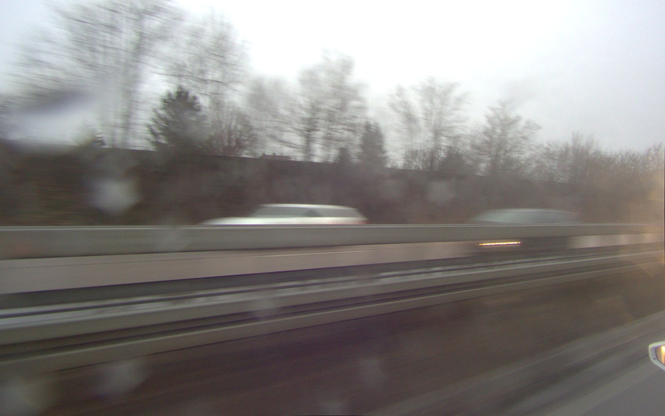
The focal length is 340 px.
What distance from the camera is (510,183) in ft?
117

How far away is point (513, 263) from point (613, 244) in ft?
16.3

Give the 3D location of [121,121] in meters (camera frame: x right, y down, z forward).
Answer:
(-13.20, -5.28, 21.08)

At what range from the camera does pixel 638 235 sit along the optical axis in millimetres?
7265

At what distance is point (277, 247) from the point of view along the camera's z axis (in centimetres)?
292

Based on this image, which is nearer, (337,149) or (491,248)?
(491,248)

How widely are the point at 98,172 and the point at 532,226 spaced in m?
27.0

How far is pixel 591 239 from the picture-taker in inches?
242

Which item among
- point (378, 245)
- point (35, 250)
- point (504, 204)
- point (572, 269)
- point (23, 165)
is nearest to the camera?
point (35, 250)

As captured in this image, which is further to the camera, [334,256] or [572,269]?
[572,269]

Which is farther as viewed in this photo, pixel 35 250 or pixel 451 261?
pixel 451 261

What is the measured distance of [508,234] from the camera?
4.70 m

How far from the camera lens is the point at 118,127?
21081 mm

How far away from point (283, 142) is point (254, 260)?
23213 mm

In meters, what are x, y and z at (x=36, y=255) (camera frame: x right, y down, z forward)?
(-1.89, 0.27, 2.15)

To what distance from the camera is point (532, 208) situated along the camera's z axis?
37711 mm

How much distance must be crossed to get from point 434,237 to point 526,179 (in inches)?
1467

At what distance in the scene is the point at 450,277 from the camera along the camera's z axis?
3806 millimetres

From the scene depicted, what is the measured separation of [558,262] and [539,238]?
415mm

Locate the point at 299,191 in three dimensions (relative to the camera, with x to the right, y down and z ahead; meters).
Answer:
(-2.87, -1.45, 27.28)

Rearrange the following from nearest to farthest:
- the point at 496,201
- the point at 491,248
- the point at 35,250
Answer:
the point at 35,250
the point at 491,248
the point at 496,201

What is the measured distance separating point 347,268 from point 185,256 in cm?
199

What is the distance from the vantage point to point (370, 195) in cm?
2961
